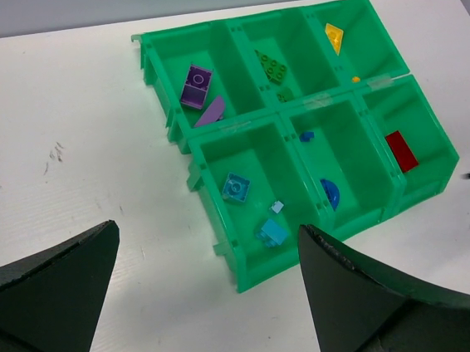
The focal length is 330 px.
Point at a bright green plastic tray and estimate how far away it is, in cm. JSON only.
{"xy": [255, 144], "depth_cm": 44.8}
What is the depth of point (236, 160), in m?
0.451
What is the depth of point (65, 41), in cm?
43.8
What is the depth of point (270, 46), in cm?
52.1
